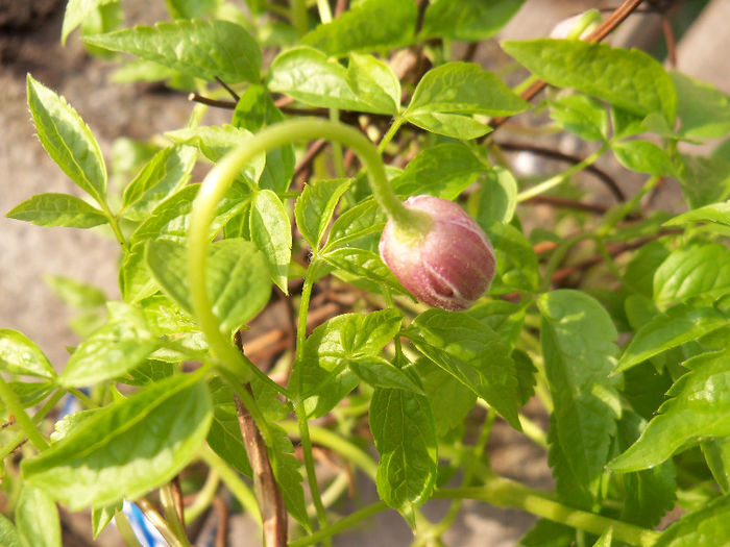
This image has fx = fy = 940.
(1) What's the minimum gripper opening that fits around the green leaf near (579, 390)?
Solution: 12 mm
(2) Depth estimate for the pink flower bud near (440, 255), please.
Solution: 159 mm
(3) What's the minimum gripper opening that fits around the shaded leaf near (190, 48)?
Solution: 11 mm
(4) What depth does the camera see the brown twig near (262, 475) at?
Solution: 156 mm
(5) Along whichever side is longest, how long is the green leaf near (579, 390)?
Solution: 41 mm
(6) Give your best guess for how wide the pink flower bud near (440, 255) is.
Solution: 16 mm
(7) How much does the shaded leaf near (190, 48) measure along its longest side?
Solution: 36 mm
(8) Quick check: how far is the brown twig near (262, 475) from the green leaf near (579, 390)?
Solution: 64 mm
